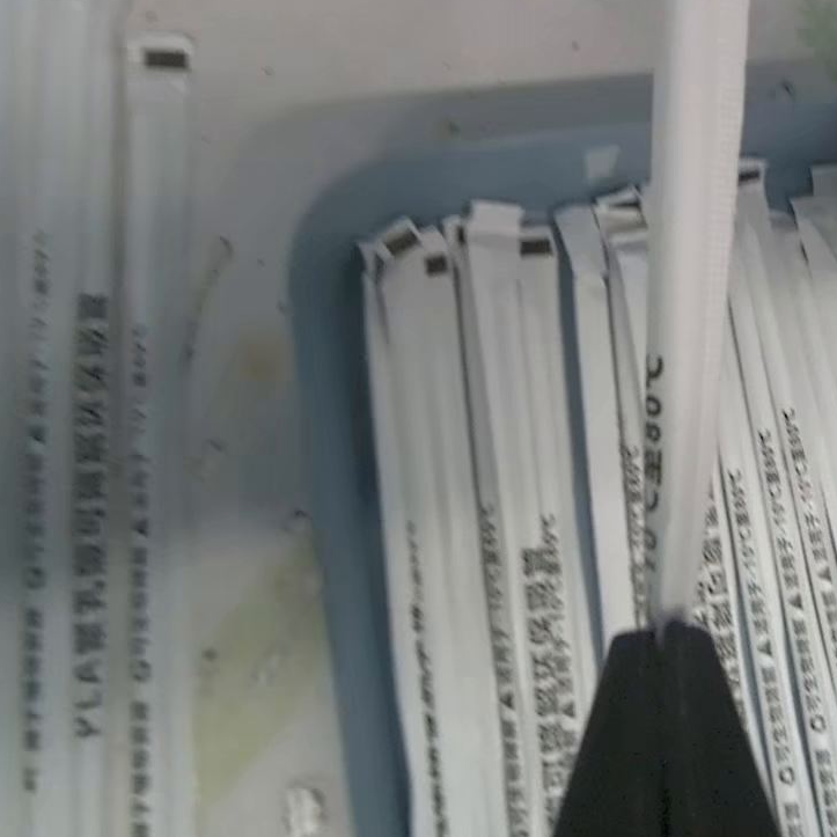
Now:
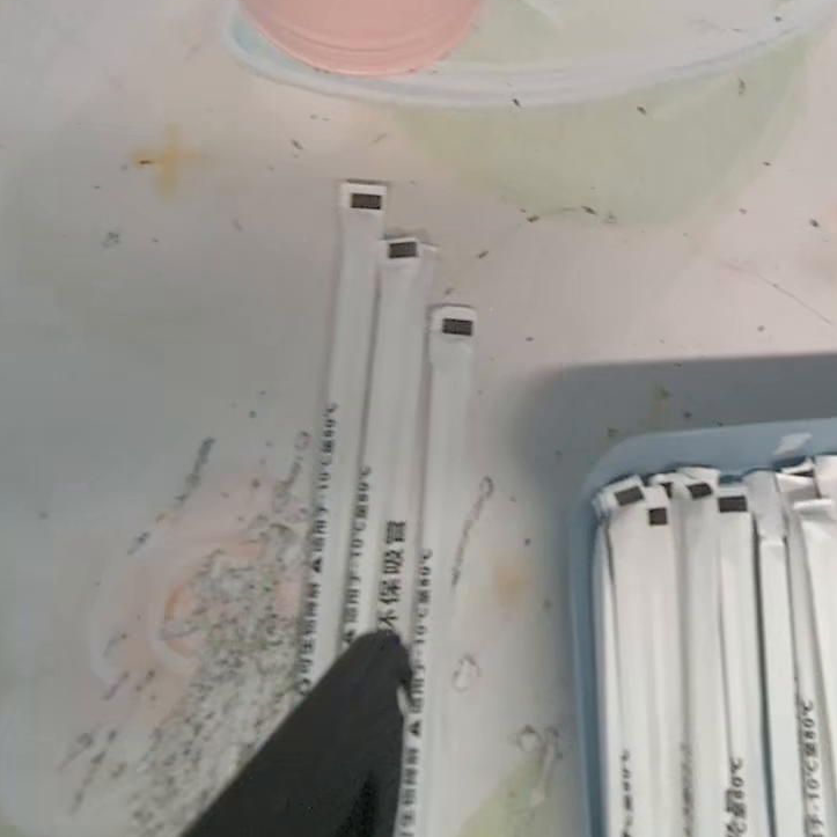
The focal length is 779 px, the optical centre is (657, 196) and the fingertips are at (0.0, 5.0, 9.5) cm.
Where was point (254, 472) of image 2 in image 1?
out of view
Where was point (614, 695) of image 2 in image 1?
[392, 464]
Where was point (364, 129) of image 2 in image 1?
out of view
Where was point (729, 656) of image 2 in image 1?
[537, 411]
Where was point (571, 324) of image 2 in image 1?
[324, 51]
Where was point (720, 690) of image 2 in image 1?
[527, 447]
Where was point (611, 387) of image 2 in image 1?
[383, 123]
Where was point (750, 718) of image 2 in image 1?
[564, 473]
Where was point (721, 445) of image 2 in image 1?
[509, 167]
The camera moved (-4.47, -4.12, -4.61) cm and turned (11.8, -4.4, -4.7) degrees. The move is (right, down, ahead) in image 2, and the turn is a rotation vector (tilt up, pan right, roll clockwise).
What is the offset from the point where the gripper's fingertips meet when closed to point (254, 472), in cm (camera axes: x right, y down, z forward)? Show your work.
Match in image 1: out of view, so can't triangulate
Depth by eye ≈ 23.3 cm
Right of the camera ≈ -12.0 cm
Down from the camera ≈ 7.6 cm
Offset = (right, down, depth) - fingertips = (-12.0, 7.6, 23.3) - (0.0, 5.0, 9.5) = (-12.0, 2.6, 13.8) cm
Between the fingers? no
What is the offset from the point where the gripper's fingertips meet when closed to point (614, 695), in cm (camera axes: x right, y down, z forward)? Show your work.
Match in image 1: (392, 464)
Lens distortion: small
Corrected for the turn = (392, 464) rotated by (-11.8, 4.4, 4.7) degrees = (406, 627)
Disparity in x = 406 - 614 = -208 px
Pixels from centre = 406 - 657 = -251 px
Depth = (focal length · move right - pixels from centre · move ahead) / disparity = (779 · (-4.47) - (-251) · (-4.61)) / (-208) = (-3482.13 - 1157.11) / (-208) = -4639.24 / (-208) = 22.3 cm
Right of the camera ≈ -1.2 cm
Down from the camera ≈ 13.3 cm
Offset = (right, down, depth) - fingertips = (-1.2, 13.3, 22.3) - (0.0, 5.0, 9.5) = (-1.2, 8.3, 12.8) cm
Between the fingers? no
